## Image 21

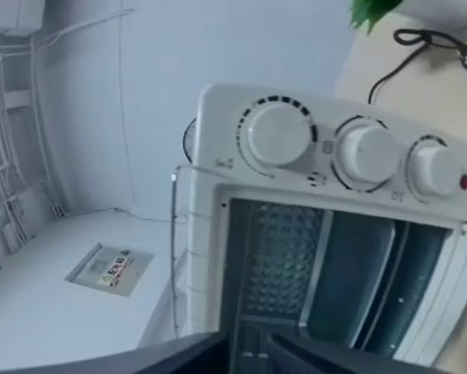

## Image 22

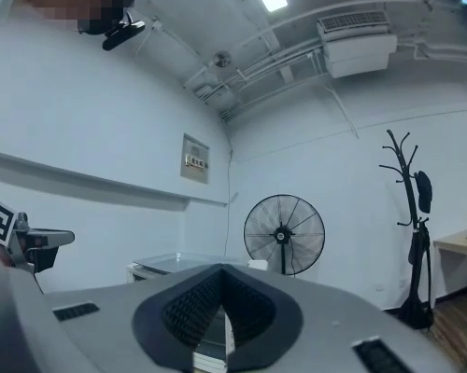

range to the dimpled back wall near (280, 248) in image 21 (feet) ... 1.3
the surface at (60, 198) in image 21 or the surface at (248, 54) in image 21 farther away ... surface at (60, 198) in image 21
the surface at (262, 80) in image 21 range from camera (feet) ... 4.9
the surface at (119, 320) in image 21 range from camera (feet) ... 3.2
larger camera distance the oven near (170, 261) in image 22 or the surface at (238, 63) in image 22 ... surface at (238, 63) in image 22
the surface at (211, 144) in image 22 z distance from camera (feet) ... 6.7
